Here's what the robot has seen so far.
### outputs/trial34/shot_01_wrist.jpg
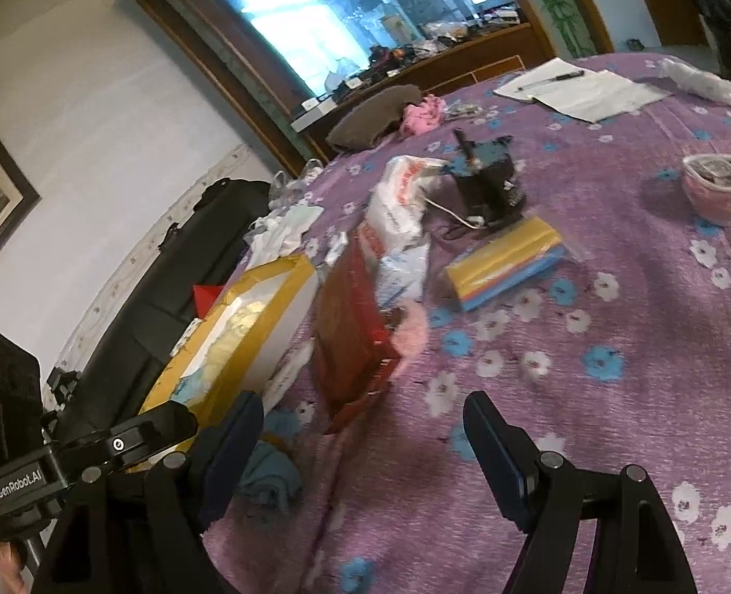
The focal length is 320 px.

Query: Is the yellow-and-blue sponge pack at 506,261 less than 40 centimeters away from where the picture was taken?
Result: Yes
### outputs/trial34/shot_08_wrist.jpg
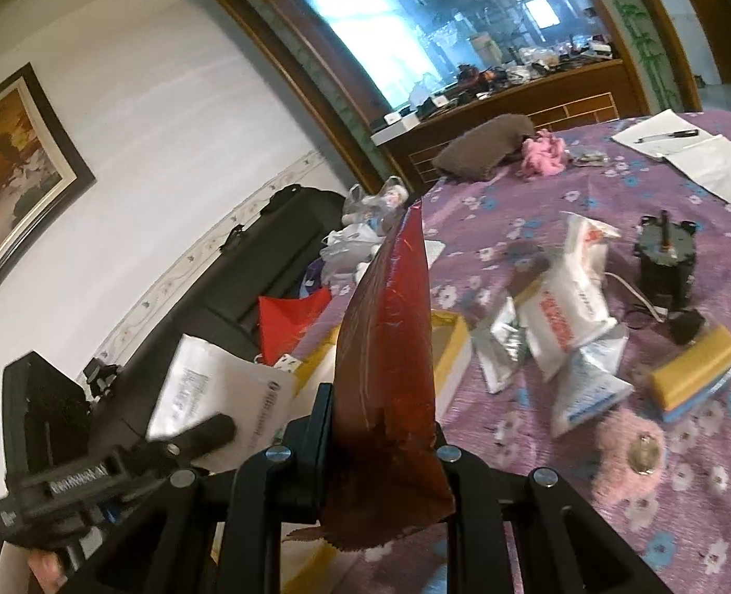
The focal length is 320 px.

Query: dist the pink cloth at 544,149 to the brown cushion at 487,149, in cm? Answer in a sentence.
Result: The Euclidean distance from the pink cloth at 544,149 to the brown cushion at 487,149 measures 12.4 centimeters.
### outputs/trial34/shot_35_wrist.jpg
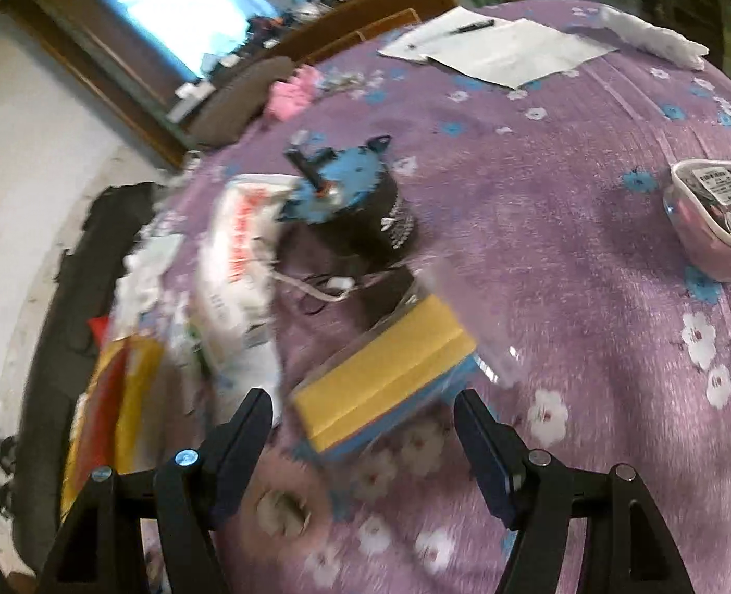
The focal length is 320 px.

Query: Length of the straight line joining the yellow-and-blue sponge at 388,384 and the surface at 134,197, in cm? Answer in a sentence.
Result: The surface at 134,197 lies at a distance from the yellow-and-blue sponge at 388,384 of about 156.1 centimeters.
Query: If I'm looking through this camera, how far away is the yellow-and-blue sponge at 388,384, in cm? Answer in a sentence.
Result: The yellow-and-blue sponge at 388,384 appears at a camera distance of 12.1 centimeters.
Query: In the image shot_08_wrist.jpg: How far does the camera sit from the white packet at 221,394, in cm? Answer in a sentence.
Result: The white packet at 221,394 sits 16.6 centimeters from the camera.
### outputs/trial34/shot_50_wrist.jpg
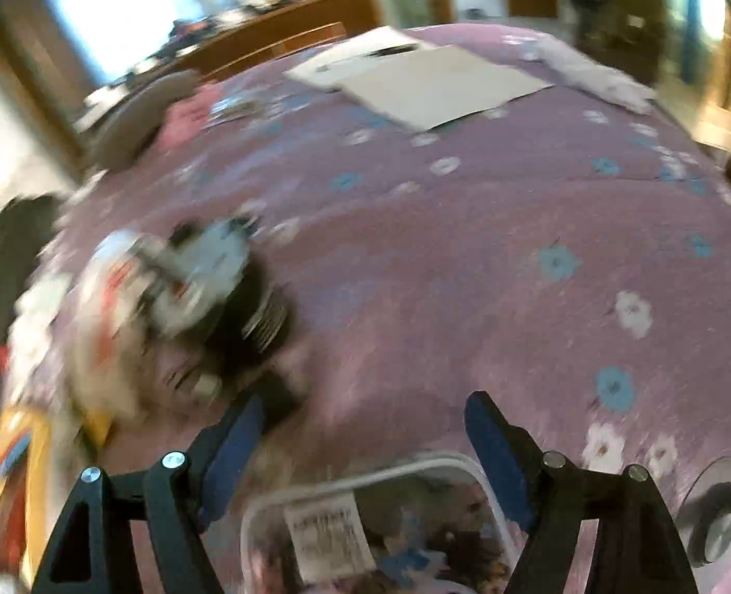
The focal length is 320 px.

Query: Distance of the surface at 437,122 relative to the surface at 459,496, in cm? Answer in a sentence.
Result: Going straight from the surface at 459,496 to the surface at 437,122 covers 27.7 centimeters.
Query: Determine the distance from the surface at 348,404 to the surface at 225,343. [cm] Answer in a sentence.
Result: The segment joining the surface at 348,404 and the surface at 225,343 has a length of 6.5 centimeters.
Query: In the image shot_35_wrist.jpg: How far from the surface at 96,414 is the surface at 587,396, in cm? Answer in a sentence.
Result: As the crow flies, the surface at 587,396 to the surface at 96,414 is 31.4 centimeters.
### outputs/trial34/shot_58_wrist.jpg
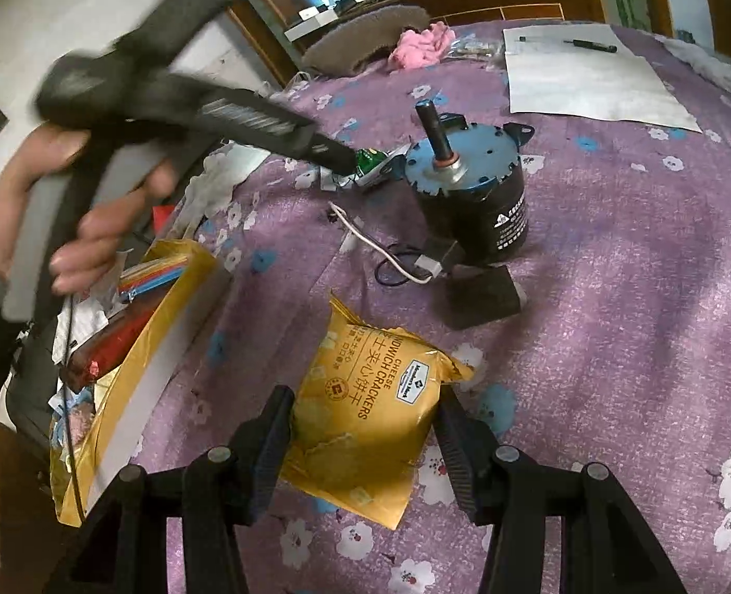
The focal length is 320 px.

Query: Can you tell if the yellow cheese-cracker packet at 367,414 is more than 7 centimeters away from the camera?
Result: Yes
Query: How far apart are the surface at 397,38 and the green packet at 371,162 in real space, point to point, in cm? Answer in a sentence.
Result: The segment joining the surface at 397,38 and the green packet at 371,162 has a length of 41.1 centimeters.
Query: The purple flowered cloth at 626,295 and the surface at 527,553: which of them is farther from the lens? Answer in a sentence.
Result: Between the surface at 527,553 and the purple flowered cloth at 626,295, the one that lies farther from the camera is the purple flowered cloth at 626,295.
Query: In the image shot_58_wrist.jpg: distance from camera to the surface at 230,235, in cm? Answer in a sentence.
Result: The surface at 230,235 appears at a camera distance of 29.7 centimeters.
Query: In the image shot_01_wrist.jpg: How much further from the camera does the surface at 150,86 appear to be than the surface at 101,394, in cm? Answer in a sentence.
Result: The distance from the camera to the surface at 150,86 exceeds that to the surface at 101,394 by 35.7 centimeters.
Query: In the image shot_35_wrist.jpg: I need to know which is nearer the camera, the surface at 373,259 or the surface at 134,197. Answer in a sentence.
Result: Checking the surface at 373,259 against the surface at 134,197, the one with less depth is the surface at 373,259.
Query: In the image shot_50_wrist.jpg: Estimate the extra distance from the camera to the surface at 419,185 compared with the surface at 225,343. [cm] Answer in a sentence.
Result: The surface at 419,185 sits deeper in the scene than the surface at 225,343, by 7.3 centimeters.
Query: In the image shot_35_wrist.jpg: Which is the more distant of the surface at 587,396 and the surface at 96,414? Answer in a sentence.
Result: In terms of distance to the camera, between the surface at 587,396 and the surface at 96,414 the larger belongs to the surface at 96,414.
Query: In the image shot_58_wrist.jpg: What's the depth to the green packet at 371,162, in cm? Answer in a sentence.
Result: Looking through the camera, the green packet at 371,162 is about 21.8 centimeters away.
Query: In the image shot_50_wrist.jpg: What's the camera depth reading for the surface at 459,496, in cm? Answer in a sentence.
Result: The surface at 459,496 has a depth from the camera of 11.4 centimeters.
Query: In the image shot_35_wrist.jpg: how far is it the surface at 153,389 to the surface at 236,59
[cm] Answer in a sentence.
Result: Going straight from the surface at 153,389 to the surface at 236,59 covers 131.0 centimeters.
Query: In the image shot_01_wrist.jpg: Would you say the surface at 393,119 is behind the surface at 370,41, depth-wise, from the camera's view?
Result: No
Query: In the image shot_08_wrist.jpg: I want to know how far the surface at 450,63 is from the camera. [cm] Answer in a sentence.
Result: From where the picture was taken, the surface at 450,63 is about 115.5 centimeters away.
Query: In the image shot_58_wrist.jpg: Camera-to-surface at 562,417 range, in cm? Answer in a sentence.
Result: Relative to the camera, the surface at 562,417 sits at a depth of 10.3 centimeters.
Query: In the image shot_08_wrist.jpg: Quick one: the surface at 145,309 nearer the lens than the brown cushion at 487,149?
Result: No
